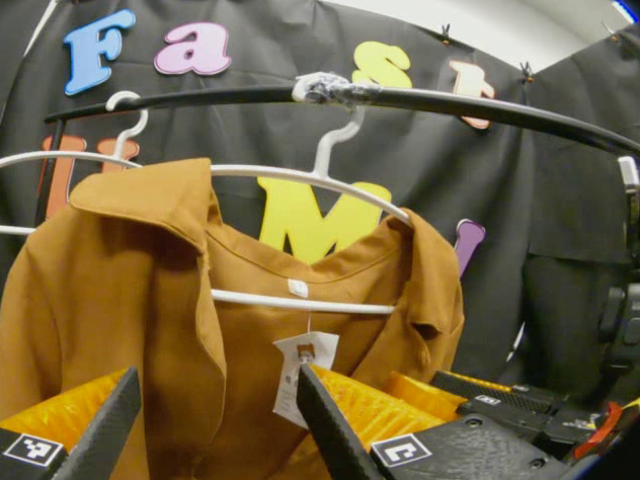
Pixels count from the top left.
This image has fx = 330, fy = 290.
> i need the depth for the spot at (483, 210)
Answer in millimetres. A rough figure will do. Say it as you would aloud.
Seven hundred thirty-eight millimetres.
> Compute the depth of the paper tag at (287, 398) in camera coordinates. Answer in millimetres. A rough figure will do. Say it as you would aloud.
Two hundred one millimetres.
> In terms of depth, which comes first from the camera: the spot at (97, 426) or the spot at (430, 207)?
The spot at (97, 426).
